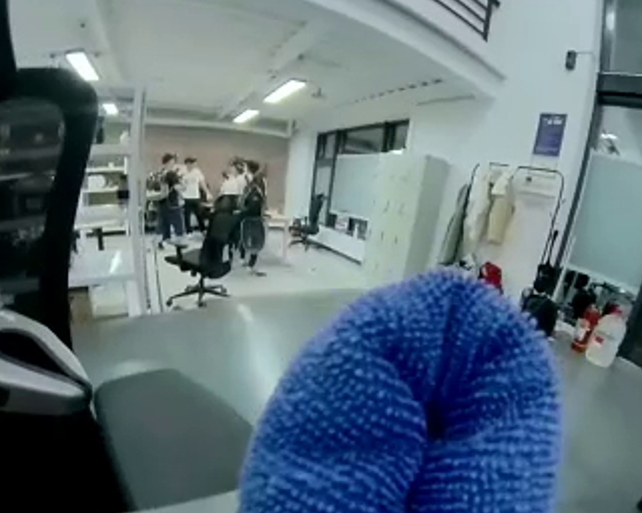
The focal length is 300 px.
What is the depth value of point (x=590, y=355) (feet)? Number only.
5.9

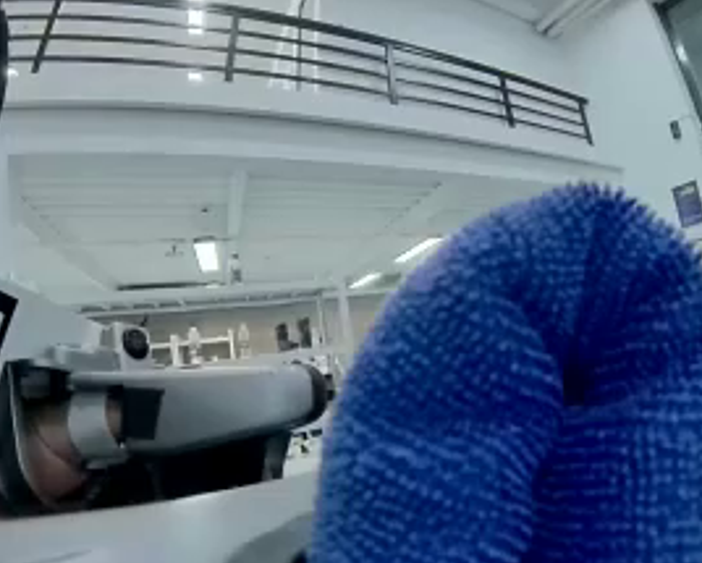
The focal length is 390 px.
What is the depth value of point (x=650, y=192) (feet)? Number only.
10.5

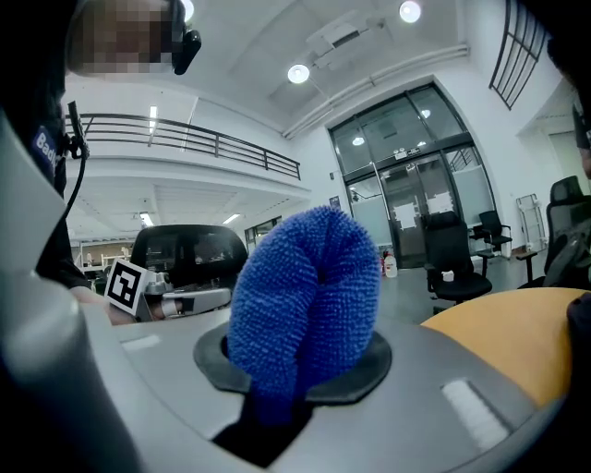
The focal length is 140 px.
What is the depth value of point (x=318, y=151) (feet)? Number only.
12.5

